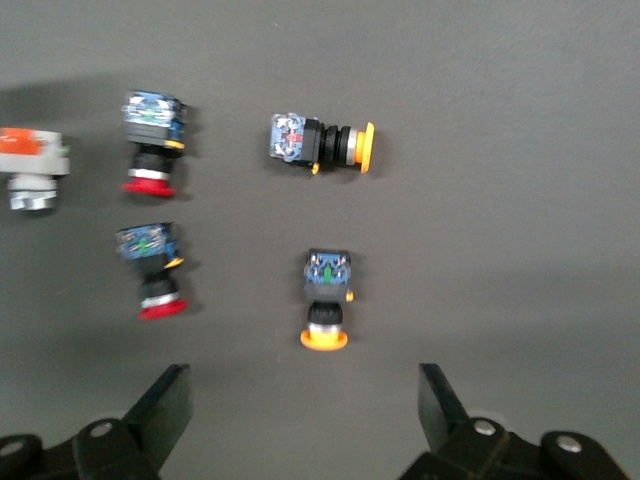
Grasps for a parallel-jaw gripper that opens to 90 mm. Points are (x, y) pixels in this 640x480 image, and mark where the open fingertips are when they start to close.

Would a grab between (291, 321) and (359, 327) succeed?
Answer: Yes

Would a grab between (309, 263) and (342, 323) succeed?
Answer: No

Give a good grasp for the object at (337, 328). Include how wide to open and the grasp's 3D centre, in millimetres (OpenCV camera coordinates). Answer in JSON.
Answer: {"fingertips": [[293, 291], [359, 296]], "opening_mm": 56, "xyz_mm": [3, 45, 332]}

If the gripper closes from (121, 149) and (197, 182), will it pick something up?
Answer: Yes

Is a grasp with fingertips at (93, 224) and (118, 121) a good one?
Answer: No

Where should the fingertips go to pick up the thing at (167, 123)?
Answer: [[130, 145], [197, 148]]

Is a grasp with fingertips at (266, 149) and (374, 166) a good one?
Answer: Yes

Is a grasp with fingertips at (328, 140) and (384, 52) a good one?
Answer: No

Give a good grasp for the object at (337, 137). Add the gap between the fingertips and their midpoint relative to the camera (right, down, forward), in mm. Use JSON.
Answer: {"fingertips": [[316, 187], [326, 111]], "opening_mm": 62, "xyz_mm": [-1, -74, 315]}

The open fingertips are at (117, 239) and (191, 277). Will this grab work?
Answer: Yes

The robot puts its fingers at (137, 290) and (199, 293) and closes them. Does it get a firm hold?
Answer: Yes

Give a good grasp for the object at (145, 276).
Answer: [[133, 273], [199, 258]]

